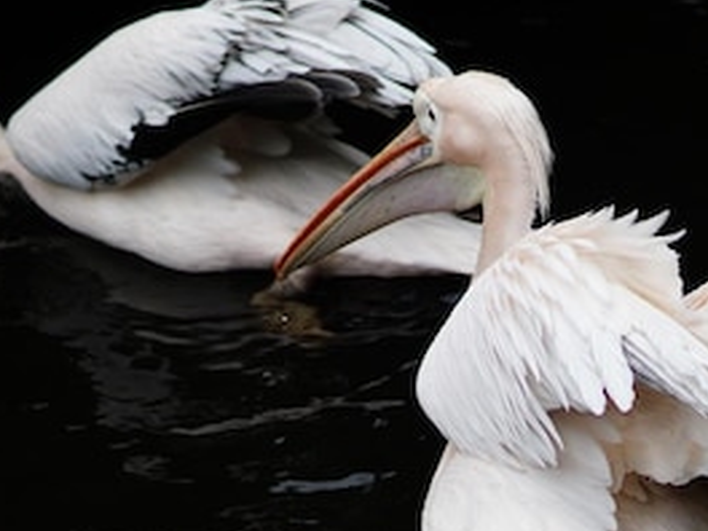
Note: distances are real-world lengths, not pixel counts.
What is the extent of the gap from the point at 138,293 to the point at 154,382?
1.56 feet

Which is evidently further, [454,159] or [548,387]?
[454,159]

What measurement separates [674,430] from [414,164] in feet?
3.22

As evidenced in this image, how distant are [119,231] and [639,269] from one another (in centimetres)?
192

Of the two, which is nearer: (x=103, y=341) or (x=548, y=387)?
(x=548, y=387)

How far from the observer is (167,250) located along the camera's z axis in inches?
185

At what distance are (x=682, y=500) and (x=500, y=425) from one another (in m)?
0.32

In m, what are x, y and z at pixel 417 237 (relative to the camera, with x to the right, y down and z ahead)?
(0.13, -0.06, 4.48)

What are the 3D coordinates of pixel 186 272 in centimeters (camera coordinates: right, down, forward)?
(-38, 2, 472)

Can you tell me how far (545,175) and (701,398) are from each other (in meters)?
0.95

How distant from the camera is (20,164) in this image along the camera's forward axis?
197 inches

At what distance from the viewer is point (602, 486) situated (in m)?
3.08

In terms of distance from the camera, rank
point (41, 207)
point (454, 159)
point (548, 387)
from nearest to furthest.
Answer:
1. point (548, 387)
2. point (454, 159)
3. point (41, 207)

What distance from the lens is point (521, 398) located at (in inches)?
121

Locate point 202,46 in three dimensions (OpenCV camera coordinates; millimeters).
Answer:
(-325, -469, 4539)

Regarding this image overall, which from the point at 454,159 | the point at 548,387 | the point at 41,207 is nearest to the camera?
the point at 548,387

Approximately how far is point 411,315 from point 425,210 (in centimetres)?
51

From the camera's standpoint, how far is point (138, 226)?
4734 mm

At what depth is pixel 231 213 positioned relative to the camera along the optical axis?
4662 millimetres

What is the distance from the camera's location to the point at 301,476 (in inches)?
150

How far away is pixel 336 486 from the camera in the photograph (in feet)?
12.4

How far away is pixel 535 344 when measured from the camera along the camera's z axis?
3029mm
